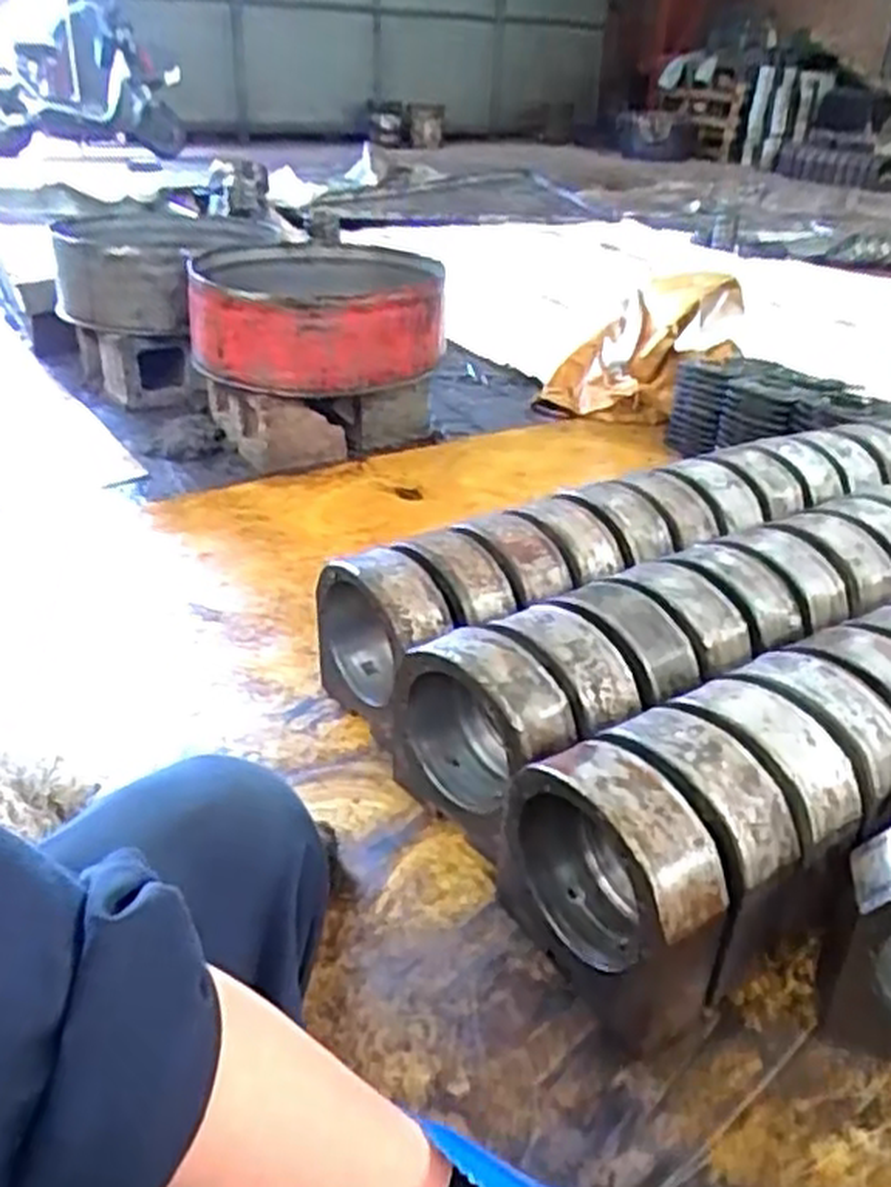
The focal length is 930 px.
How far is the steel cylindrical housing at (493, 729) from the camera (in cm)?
106.8
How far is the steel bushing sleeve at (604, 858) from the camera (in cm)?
92.3
